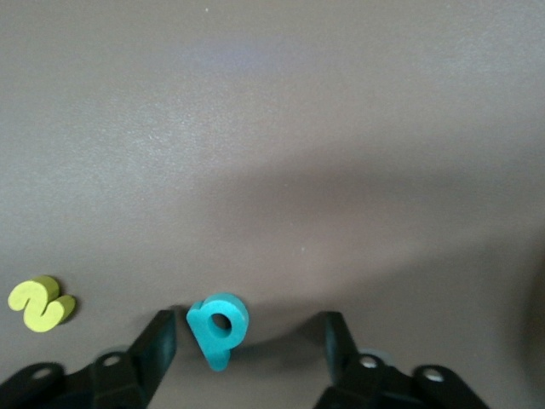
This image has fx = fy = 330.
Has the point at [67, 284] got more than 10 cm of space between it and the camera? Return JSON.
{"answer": true}
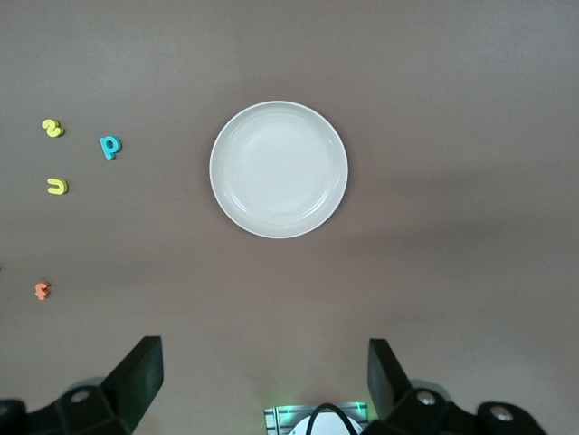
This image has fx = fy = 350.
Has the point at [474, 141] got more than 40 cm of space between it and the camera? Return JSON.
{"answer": true}
